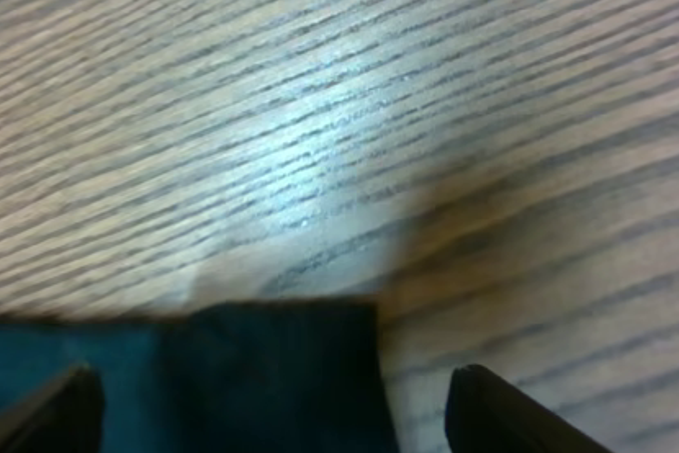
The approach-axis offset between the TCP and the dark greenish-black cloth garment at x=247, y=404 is 0.024 metres.
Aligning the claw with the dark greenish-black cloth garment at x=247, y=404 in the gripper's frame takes 0.006 metres to the left and 0.028 metres down.
